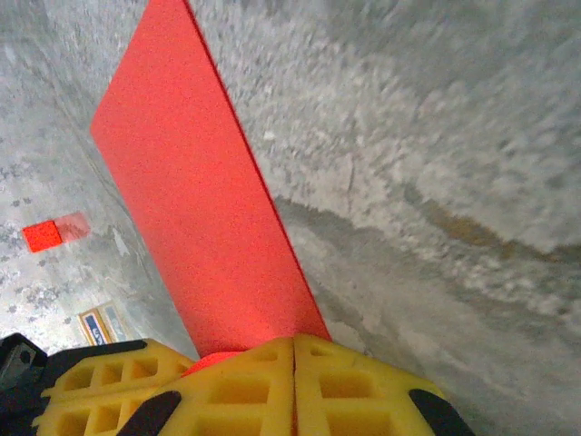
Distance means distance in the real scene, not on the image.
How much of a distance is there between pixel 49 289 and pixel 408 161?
29.80 inches

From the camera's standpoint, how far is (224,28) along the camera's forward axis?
7.5 centimetres

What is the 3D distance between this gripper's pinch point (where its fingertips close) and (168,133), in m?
0.075

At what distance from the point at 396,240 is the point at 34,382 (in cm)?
15.8

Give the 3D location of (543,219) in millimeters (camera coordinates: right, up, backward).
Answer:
(31, 0, -43)

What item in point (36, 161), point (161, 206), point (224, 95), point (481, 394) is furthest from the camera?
point (36, 161)

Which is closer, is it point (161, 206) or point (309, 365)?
point (309, 365)

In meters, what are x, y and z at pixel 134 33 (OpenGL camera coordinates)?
(-0.047, 0.055, -0.104)

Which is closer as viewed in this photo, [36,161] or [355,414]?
[355,414]

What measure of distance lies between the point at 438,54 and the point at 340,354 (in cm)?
6.1

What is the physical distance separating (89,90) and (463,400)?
174 mm

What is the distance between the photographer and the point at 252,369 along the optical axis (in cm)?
7.3

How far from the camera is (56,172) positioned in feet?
0.915

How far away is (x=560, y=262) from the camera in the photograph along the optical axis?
0.142 ft

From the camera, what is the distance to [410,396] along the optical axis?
0.201 feet

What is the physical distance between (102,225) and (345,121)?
0.683ft

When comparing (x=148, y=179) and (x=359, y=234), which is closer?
(x=359, y=234)

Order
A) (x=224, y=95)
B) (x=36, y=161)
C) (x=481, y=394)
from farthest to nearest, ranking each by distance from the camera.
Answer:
(x=36, y=161) → (x=224, y=95) → (x=481, y=394)

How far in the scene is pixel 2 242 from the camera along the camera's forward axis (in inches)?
23.91

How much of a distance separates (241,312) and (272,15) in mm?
85

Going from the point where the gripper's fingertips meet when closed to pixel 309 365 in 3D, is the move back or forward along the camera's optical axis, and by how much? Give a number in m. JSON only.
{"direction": "back", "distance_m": 0.020}

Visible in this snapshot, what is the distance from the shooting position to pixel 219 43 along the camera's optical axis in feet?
0.254

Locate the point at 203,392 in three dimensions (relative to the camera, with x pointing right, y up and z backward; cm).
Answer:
(-1.6, -3.2, -6.5)

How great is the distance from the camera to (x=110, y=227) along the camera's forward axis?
0.208 meters

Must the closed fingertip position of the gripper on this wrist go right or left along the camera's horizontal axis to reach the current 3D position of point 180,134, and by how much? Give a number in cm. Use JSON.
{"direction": "left", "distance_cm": 3.4}

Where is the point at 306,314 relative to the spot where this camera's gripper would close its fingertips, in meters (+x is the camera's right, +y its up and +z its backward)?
(0.003, 0.011, 0.005)

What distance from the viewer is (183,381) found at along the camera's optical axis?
68mm
